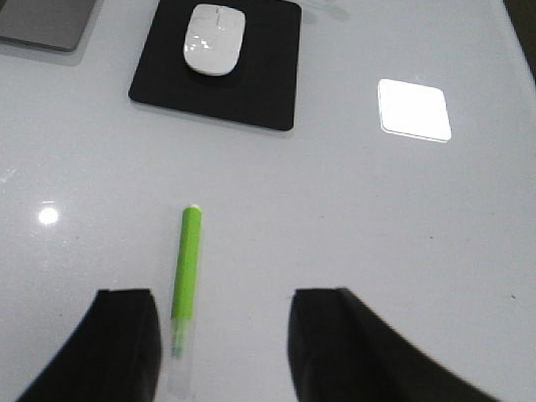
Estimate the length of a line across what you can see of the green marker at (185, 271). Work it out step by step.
Actual size ≈ 12.1 cm
Opposite edges: (178, 358), (192, 205)
Size in the image = √((192 - 178)² + (358 - 205)²) = 154 px
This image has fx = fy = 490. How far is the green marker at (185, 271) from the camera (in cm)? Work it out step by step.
Depth = focal length × actual size / size in the image = 490 × 12.1 / 154 = 38.5 cm
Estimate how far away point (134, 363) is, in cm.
8.4
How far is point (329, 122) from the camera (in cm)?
49.4
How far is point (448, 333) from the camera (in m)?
0.387
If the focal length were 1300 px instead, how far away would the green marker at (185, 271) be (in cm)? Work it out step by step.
Depth = focal length × actual size / size in the image = 1300 × 12.1 / 154 = 102.1 cm
